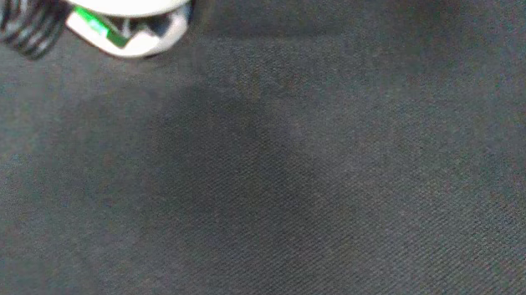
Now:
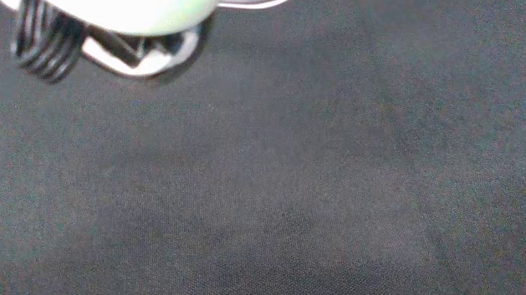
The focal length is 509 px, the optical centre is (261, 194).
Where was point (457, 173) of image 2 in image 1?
out of view
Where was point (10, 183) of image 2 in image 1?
out of view
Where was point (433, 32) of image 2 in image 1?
out of view
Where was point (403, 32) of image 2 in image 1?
out of view
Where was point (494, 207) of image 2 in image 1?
out of view
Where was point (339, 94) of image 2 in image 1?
out of view
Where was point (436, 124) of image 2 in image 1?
out of view
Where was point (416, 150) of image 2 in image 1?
out of view
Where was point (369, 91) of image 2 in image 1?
out of view
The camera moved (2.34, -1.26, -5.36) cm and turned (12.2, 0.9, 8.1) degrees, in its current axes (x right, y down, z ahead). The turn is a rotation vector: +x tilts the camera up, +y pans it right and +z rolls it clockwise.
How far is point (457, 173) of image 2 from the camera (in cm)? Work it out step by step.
Match in image 1: out of view, so can't triangulate
Estimated depth ~ 19.7 cm
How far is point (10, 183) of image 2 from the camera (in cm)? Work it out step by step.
Match in image 1: out of view, so can't triangulate
Estimated depth ~ 21.6 cm
